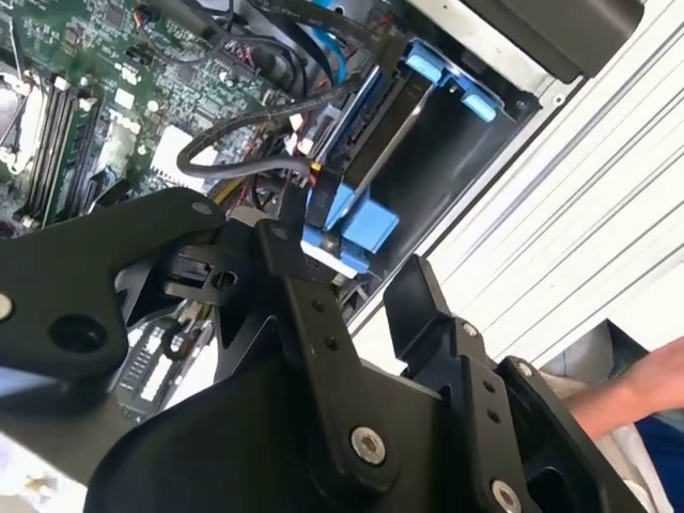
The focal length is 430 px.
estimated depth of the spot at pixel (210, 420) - 0.065 m.
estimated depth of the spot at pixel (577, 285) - 0.431 m.
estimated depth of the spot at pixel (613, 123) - 0.341 m.
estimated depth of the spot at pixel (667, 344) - 0.609 m.
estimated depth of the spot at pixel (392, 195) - 0.249 m.
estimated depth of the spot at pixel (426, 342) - 0.126 m.
